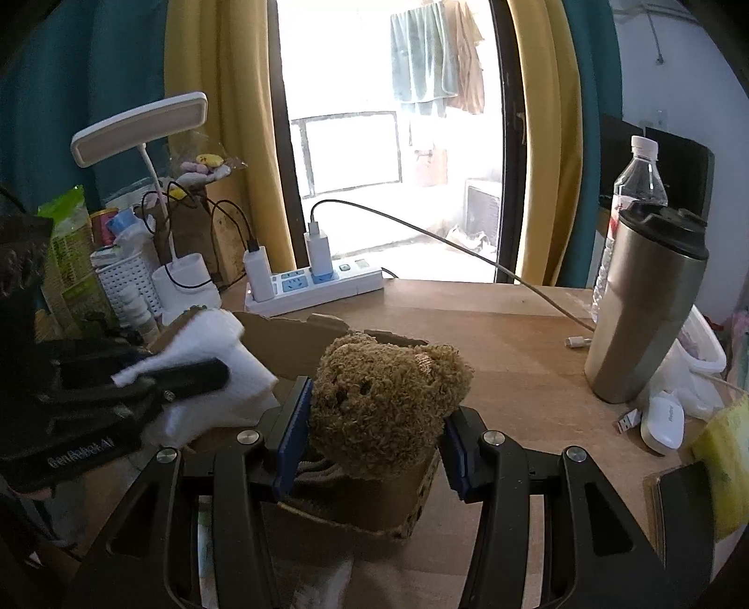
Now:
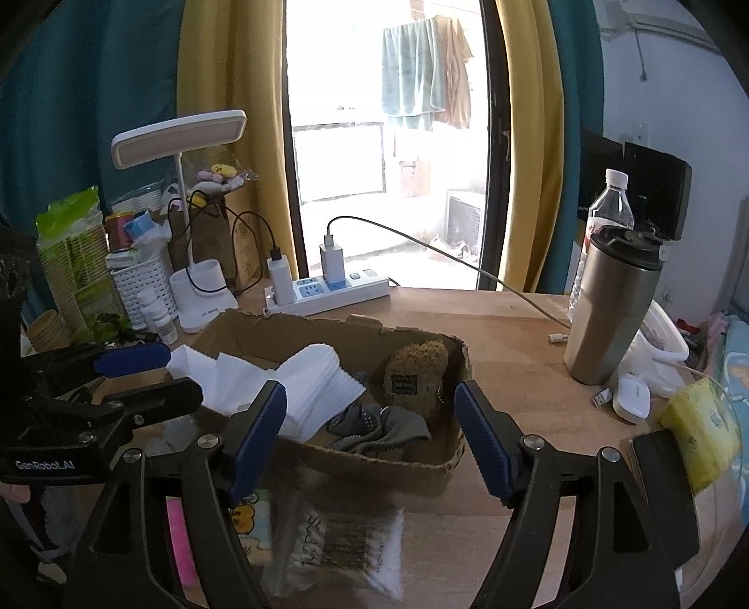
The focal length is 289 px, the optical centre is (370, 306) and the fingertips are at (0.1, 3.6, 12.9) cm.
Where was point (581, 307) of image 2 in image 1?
[607, 303]
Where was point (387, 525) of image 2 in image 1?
[324, 579]
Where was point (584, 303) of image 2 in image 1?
[612, 299]
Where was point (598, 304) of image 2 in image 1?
[629, 300]
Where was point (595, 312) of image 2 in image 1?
[625, 311]
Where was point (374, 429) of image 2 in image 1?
[323, 456]
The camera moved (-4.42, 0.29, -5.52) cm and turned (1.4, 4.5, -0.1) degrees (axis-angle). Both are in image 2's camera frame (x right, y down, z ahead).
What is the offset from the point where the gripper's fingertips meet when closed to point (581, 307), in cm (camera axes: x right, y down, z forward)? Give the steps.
In image 1: (607, 303)
Lens distortion: too large to triangulate
Depth: about 24.9 cm
Right of the camera: about 22.5 cm
Down from the camera: about 0.1 cm
Offset = (right, down, depth) - fingertips = (22.5, 0.1, 24.9) - (0.1, 3.6, 12.9) = (22.4, -3.5, 12.0) cm
Between the fingers? no
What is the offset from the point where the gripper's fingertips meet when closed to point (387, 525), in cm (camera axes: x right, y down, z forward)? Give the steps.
In image 1: (324, 579)
Lens distortion: too large to triangulate
Depth: about 14.9 cm
Right of the camera: about 1.1 cm
Down from the camera: about 14.3 cm
Offset = (right, down, depth) - fingertips = (1.1, 14.3, 14.9) - (0.1, 3.6, 12.9) = (1.0, 10.7, 2.0) cm
Between the fingers? no
